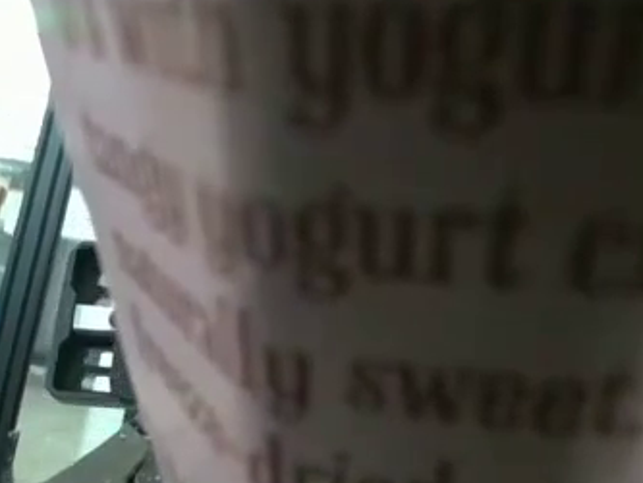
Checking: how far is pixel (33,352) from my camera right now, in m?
0.575 m.
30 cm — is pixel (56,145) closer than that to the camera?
no
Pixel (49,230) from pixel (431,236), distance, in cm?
They're about 61.1 cm apart.
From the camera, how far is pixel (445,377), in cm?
Looks like 4.6 cm.
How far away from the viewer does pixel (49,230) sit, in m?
The camera is 0.589 m from pixel (49,230).
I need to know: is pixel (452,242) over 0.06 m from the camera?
no
